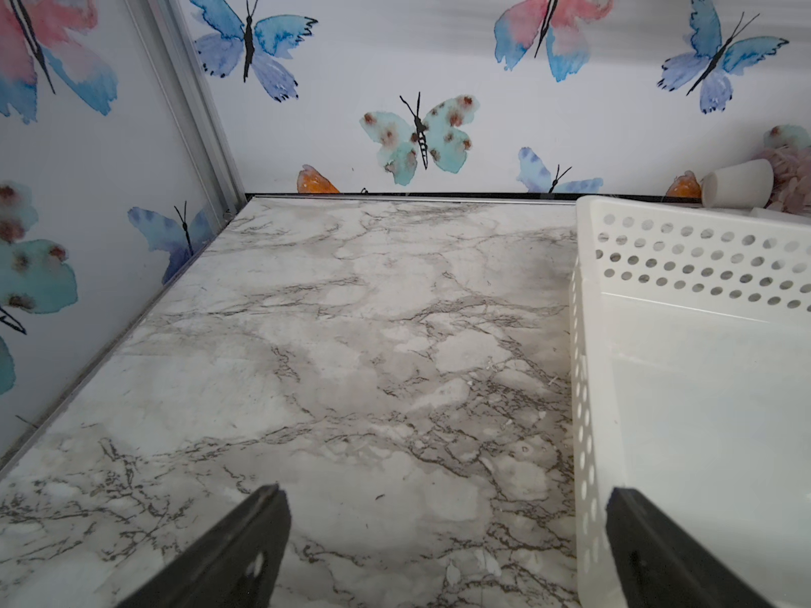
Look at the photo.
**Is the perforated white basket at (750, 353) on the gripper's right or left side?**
right

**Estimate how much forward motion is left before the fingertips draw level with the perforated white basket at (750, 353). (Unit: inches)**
6.1 inches

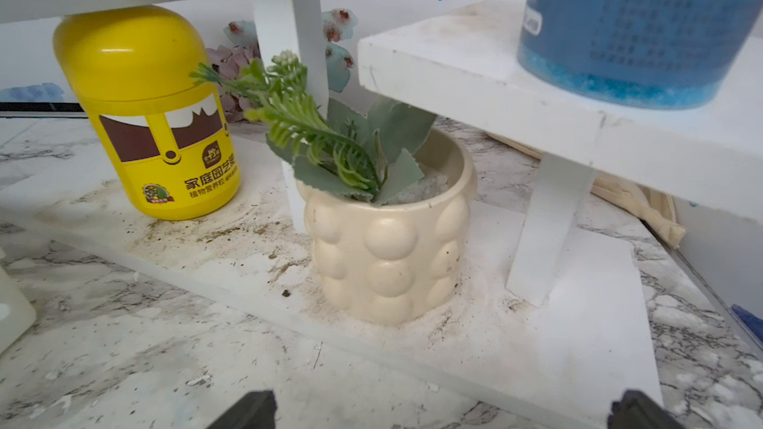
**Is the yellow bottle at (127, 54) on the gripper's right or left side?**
left

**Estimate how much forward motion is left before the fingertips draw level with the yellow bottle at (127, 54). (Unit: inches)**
5.5 inches

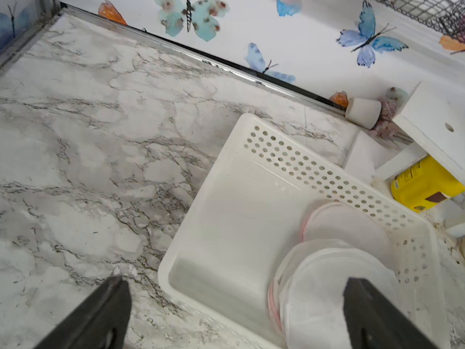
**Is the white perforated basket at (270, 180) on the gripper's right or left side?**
right

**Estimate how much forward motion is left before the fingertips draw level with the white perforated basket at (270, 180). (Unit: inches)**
12.1 inches

